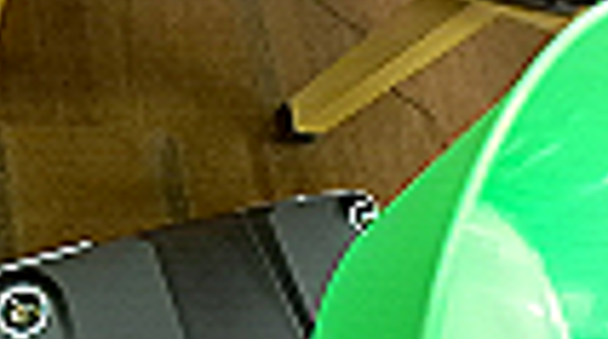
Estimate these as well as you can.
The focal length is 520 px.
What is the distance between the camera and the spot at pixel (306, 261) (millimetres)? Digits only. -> 772
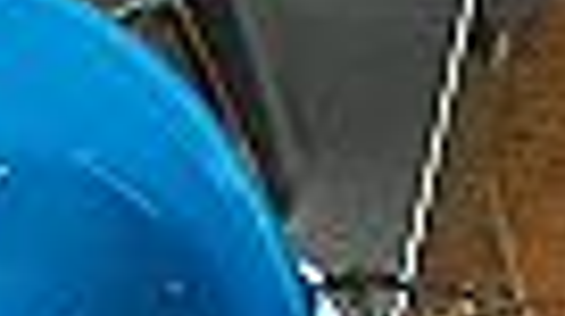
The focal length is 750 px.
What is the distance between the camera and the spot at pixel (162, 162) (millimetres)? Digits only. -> 151
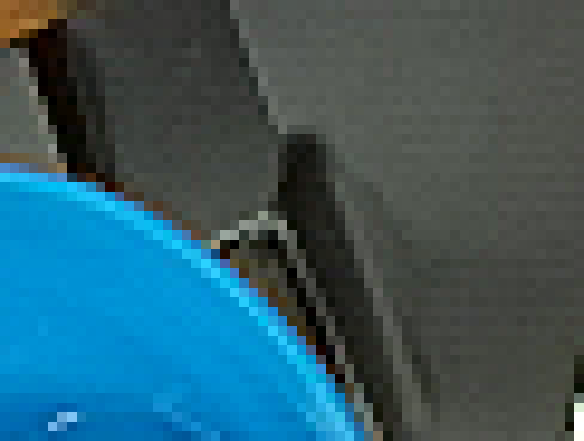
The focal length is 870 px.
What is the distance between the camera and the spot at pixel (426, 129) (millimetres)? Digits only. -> 525
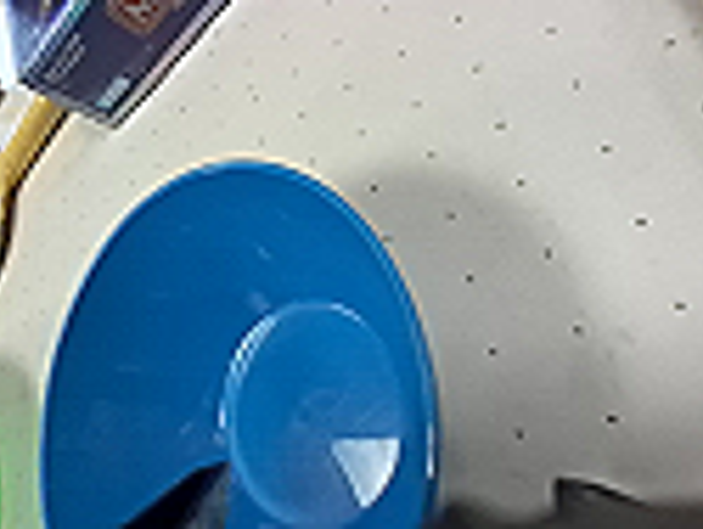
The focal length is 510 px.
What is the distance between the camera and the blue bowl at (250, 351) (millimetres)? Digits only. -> 202
